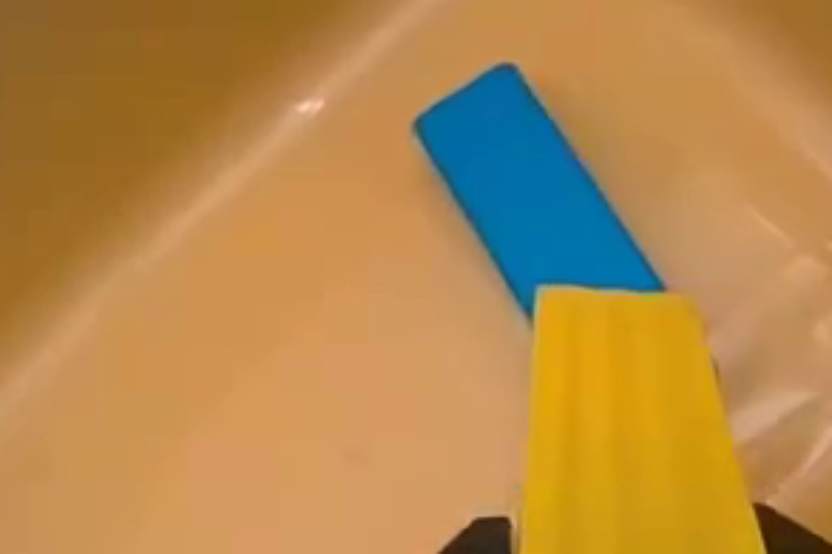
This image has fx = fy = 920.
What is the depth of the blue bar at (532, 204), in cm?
16.9
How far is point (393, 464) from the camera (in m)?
0.187
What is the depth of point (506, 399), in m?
0.184
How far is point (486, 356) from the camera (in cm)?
18.7
